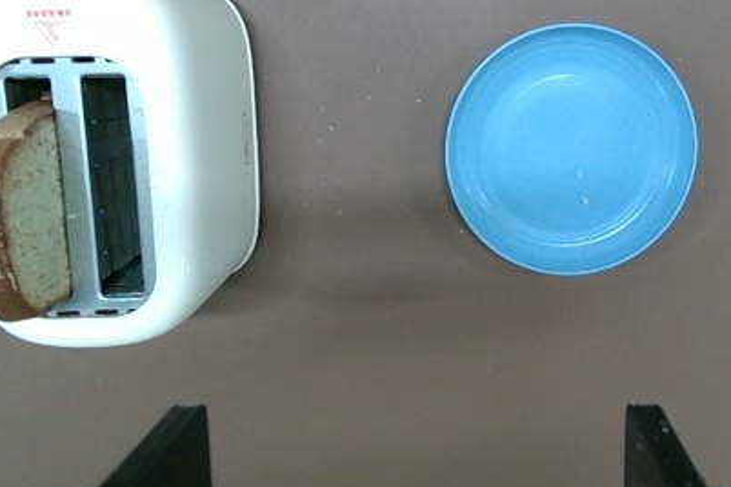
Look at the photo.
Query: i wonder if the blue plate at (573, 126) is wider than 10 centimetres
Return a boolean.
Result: True
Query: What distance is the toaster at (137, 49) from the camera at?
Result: 38.9 centimetres
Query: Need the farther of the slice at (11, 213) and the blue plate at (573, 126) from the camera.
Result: The blue plate
